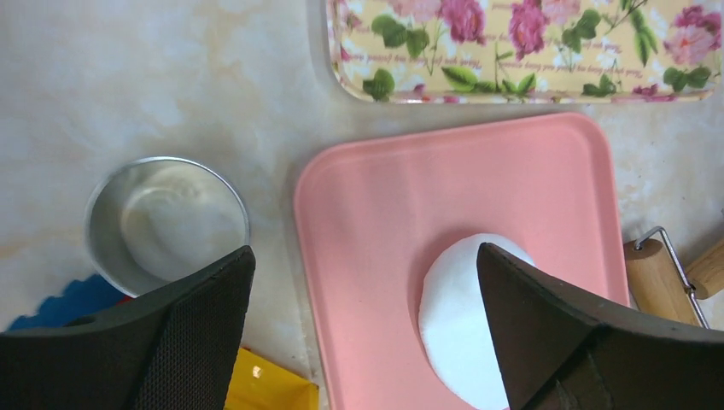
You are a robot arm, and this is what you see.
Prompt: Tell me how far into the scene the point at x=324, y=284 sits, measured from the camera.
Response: 22.1 cm

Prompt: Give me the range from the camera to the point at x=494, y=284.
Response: 13.0 cm

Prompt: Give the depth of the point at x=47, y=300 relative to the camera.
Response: 18.7 cm

